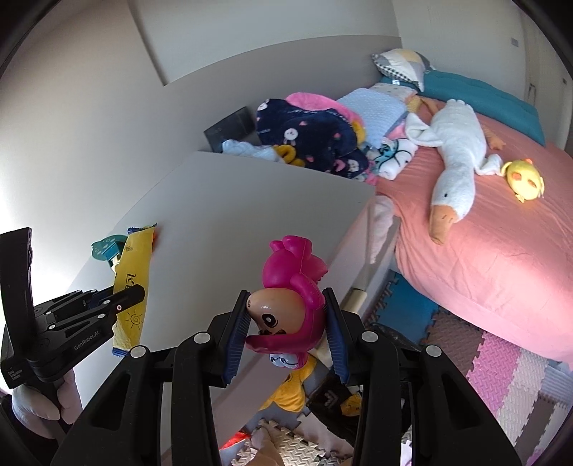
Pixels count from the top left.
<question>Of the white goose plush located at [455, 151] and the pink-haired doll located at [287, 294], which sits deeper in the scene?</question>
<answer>the white goose plush</answer>
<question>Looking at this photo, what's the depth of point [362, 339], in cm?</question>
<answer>approximately 7.2 centimetres</answer>
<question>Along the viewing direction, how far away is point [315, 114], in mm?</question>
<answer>approximately 505 millimetres</answer>
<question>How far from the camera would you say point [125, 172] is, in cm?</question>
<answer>approximately 41.3 centimetres</answer>
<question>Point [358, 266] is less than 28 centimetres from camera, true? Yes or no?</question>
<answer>no</answer>
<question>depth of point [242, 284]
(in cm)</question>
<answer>approximately 24.2 centimetres</answer>
